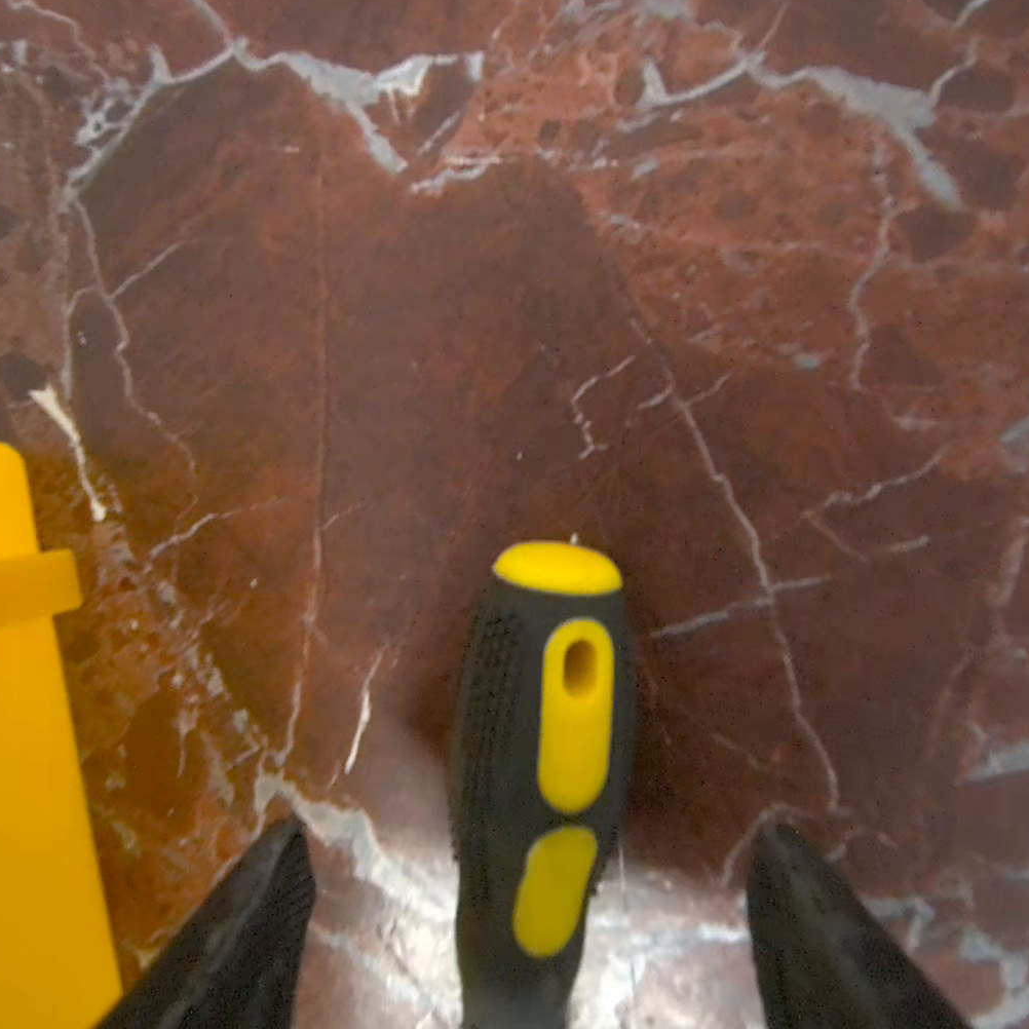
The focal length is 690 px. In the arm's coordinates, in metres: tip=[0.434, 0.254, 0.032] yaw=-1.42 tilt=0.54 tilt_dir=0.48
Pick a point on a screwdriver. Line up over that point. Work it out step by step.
Screwdriver: at (541, 747)
Going straight down, the gripper lands at: (514, 852)
Error right in the picture ≈ 0.004 m
Error up in the picture ≈ 0.016 m
Picture right, in the arm's axes = (cos(yaw), sin(yaw)) = (cos(-1.42), sin(-1.42)) = (0.150, -0.989)
Picture up, in the arm's axes = (-sin(yaw), cos(yaw)) = (0.989, 0.150)
Move = error right · picture right + error up · picture up = 0.004 · (0.150, -0.989) + 0.016 · (0.989, 0.150) = (0.016, -0.002) m
Target = tip + move = (0.434, 0.254) + (0.016, -0.002) = (0.450, 0.252) m
Length of the move = √(0.016² + (-0.002)²) = 0.016 m
Lined up before moving (within 0.02 m)? 0.016 < 0.02, so yes
